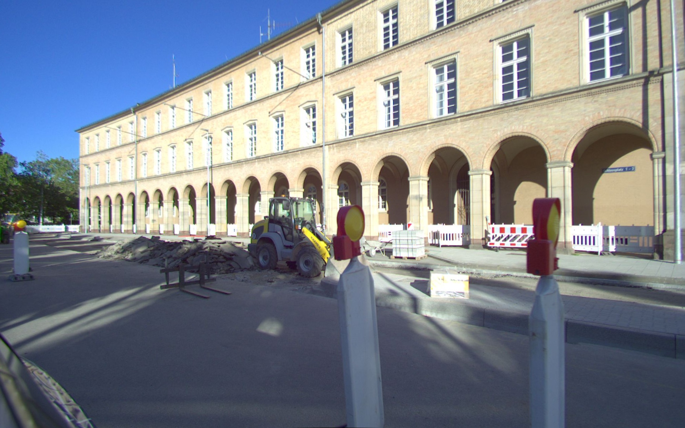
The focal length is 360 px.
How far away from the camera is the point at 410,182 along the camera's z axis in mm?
21369

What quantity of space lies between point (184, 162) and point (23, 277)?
2548 centimetres

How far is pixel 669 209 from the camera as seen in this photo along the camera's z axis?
11242 millimetres

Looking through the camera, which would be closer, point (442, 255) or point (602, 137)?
point (442, 255)

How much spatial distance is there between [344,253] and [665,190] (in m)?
10.5

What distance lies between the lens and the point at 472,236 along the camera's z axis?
1927cm

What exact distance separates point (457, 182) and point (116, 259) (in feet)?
55.1

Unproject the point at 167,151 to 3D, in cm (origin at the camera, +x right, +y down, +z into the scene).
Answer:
(-1670, -588, 3513)

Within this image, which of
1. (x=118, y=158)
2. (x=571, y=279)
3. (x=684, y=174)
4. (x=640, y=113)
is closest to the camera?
(x=571, y=279)

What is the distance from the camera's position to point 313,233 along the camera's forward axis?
37.0 feet

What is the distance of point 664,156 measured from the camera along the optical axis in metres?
11.3

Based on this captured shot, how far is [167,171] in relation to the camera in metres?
35.0

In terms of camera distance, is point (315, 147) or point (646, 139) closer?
point (646, 139)

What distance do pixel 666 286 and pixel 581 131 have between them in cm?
659

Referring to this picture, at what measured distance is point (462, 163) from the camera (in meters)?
19.3

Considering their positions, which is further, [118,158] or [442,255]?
[118,158]

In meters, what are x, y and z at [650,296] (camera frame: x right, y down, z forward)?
(6.38, 1.66, 7.25)

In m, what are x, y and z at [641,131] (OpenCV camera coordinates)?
(12.02, -3.13, 14.05)

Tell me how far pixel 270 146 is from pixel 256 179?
267cm

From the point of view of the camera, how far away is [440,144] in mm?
16720

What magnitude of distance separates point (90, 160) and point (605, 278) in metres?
55.0

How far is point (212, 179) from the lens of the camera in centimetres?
3012

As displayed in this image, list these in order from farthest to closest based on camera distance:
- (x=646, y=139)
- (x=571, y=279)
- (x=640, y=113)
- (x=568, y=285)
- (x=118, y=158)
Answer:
1. (x=118, y=158)
2. (x=646, y=139)
3. (x=640, y=113)
4. (x=571, y=279)
5. (x=568, y=285)
